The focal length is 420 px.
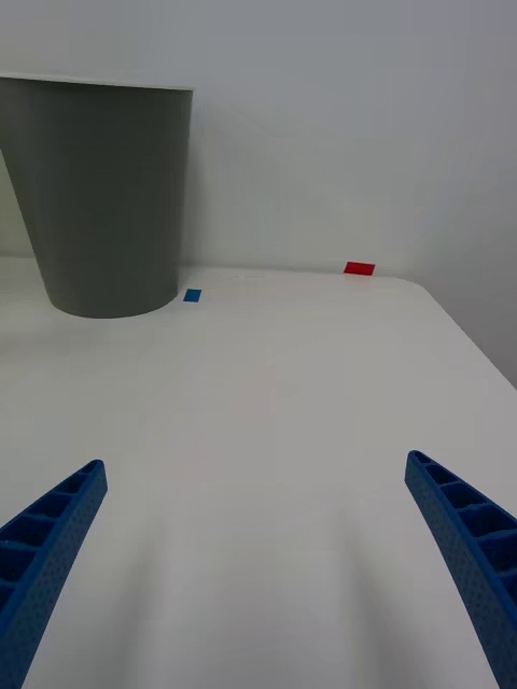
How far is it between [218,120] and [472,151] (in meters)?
0.34

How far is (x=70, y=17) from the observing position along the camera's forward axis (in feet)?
1.53

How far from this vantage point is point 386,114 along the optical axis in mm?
529

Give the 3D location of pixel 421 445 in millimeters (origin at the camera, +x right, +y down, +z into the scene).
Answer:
(129, 78, 331)

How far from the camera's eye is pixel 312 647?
20.3cm

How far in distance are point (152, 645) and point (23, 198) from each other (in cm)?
40.4

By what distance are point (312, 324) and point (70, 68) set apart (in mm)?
415

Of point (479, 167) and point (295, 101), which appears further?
point (479, 167)

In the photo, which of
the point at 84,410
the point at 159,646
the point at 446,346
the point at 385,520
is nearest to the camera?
the point at 159,646

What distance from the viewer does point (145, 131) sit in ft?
1.24

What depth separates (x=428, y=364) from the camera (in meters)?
0.44

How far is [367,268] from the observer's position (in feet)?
2.12

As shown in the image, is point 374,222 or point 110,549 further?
point 374,222

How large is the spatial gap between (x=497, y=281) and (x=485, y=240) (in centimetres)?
7.6

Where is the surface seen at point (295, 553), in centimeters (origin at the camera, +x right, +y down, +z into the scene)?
(2.2, 12.2, 24.5)

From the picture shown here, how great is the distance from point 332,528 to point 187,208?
46.8 cm

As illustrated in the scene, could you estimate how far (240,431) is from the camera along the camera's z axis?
33.1 centimetres

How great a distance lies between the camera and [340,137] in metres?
0.54

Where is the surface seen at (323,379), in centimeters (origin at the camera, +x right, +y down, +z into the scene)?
(6.3, 3.2, 39.9)

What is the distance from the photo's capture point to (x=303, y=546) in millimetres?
249

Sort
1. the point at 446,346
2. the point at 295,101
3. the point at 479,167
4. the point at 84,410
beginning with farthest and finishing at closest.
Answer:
the point at 479,167, the point at 295,101, the point at 446,346, the point at 84,410

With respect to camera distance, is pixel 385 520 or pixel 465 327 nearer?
pixel 385 520

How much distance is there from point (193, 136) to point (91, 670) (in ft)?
1.77
